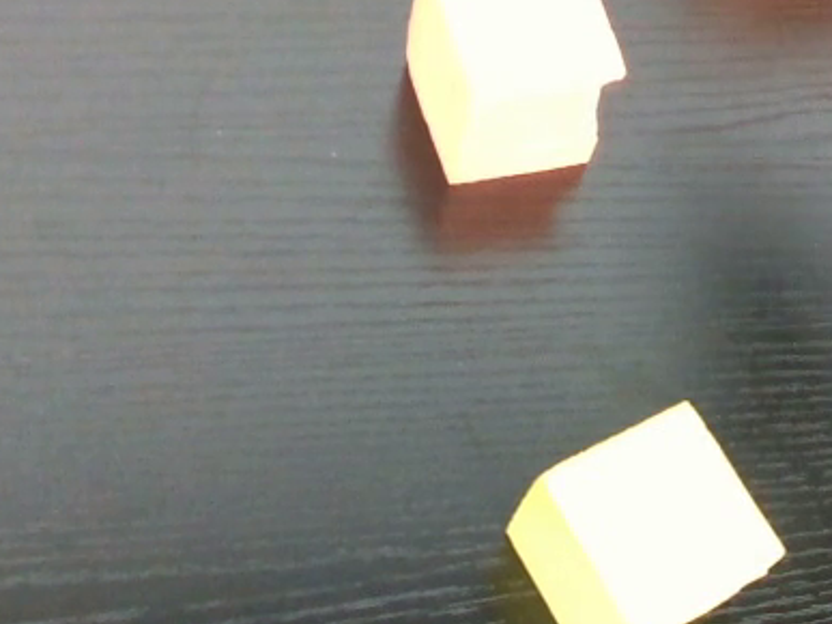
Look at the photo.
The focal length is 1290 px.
Q1. Where along the depth axis is the yellow foam cube near column 639, row 534, counting from the camera?
A1. 24.6 cm

Q2. the yellow foam cube near column 639, row 534 how wide
A2. 4.8 cm

